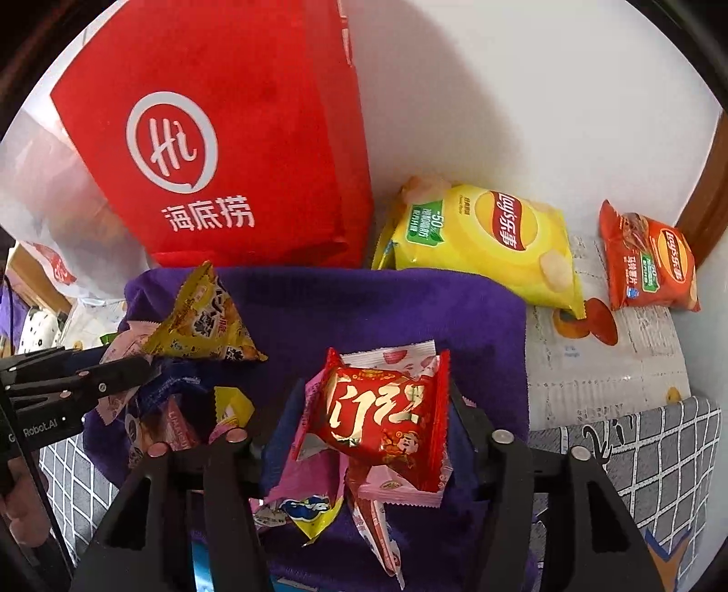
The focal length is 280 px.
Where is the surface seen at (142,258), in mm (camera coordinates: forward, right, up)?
(241, -263, 59)

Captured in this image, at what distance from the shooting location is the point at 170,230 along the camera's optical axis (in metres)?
0.20

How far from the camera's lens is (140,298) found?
0.706ft

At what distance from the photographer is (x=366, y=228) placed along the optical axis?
236mm

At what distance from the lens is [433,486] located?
0.07m

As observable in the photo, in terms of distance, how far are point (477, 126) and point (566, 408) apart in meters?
0.25

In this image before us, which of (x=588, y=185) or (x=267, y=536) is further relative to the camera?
(x=588, y=185)

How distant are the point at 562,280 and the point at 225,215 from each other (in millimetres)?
269

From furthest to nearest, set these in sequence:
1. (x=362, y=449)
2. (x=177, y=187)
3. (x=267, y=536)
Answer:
(x=177, y=187) > (x=267, y=536) > (x=362, y=449)

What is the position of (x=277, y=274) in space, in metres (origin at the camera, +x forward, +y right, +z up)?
(0.210, -0.072, 0.027)

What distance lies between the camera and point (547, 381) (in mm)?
177

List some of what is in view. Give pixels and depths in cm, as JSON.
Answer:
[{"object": "snacks", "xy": [205, 319], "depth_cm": 16.3}, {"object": "yellow crisp bag", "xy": [482, 242], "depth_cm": 20.4}, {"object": "red bag", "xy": [219, 137], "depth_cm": 12.2}, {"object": "red snack packet", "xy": [378, 419], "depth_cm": 8.8}, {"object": "towel", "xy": [364, 310], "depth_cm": 20.9}]

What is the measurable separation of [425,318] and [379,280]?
4.2cm

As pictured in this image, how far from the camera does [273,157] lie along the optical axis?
0.442ft

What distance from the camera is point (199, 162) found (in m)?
0.14

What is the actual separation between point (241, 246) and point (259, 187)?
6.5 cm

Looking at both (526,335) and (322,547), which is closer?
(322,547)

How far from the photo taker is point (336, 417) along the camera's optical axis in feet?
0.30
